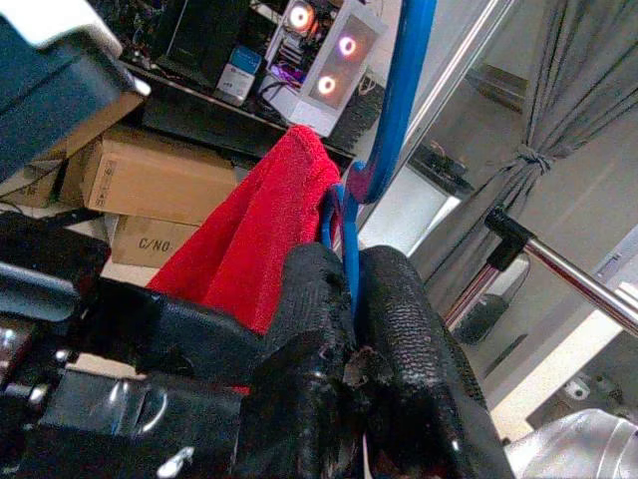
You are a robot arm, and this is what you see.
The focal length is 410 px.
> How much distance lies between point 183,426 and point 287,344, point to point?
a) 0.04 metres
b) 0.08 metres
a
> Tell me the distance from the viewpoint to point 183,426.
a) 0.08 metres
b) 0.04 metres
a
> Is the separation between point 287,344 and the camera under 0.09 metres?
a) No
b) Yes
b
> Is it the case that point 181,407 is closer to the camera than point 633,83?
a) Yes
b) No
a
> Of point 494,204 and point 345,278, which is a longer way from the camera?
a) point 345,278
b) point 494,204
b
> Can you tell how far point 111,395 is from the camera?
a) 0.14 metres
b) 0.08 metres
b
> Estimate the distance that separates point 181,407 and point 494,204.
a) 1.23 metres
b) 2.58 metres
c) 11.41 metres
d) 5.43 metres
a
